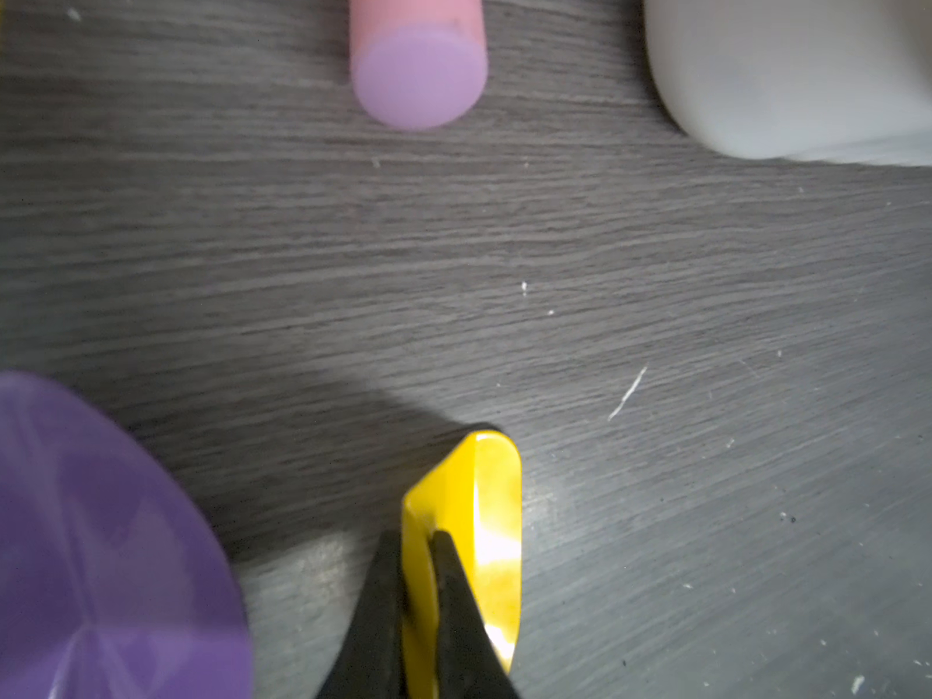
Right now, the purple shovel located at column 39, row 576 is 0.075 meters from the gripper tips.
